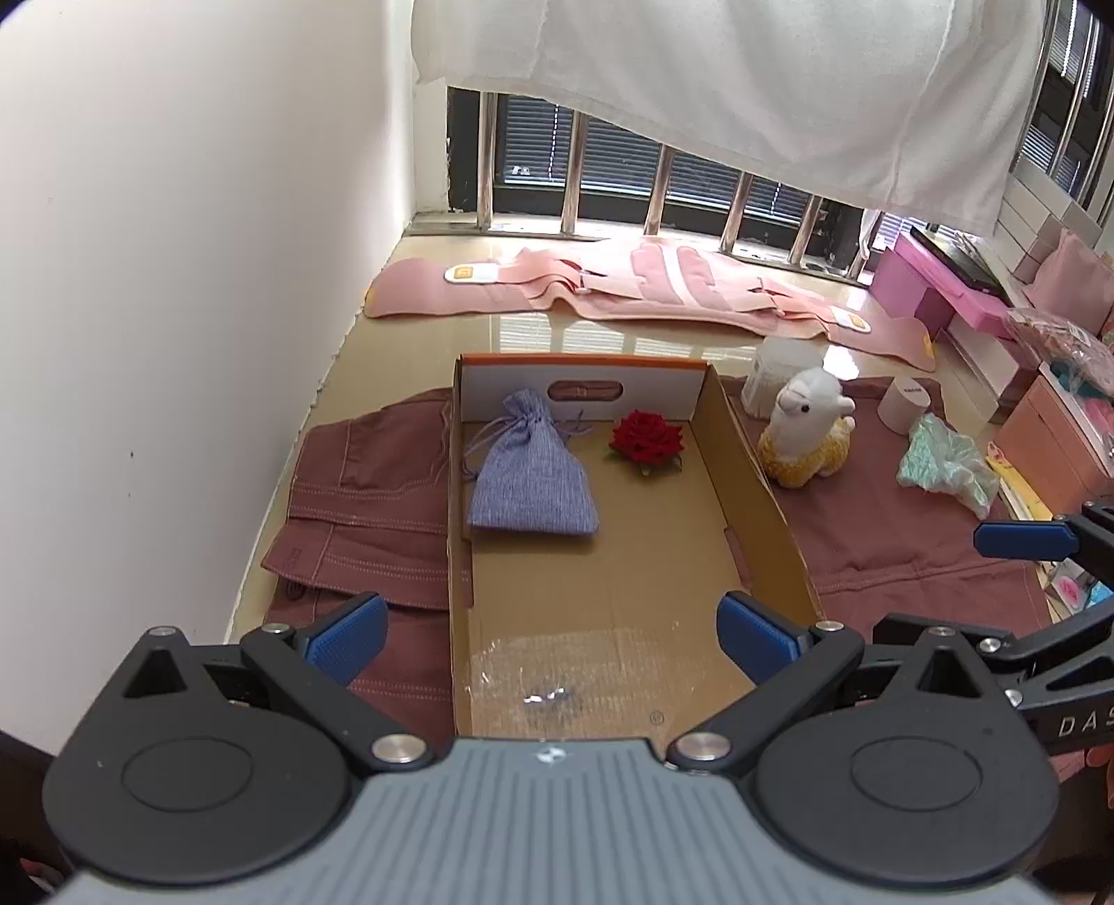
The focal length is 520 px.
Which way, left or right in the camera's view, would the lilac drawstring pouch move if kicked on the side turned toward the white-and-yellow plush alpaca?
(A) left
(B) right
A
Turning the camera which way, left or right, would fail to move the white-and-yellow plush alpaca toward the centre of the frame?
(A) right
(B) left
B
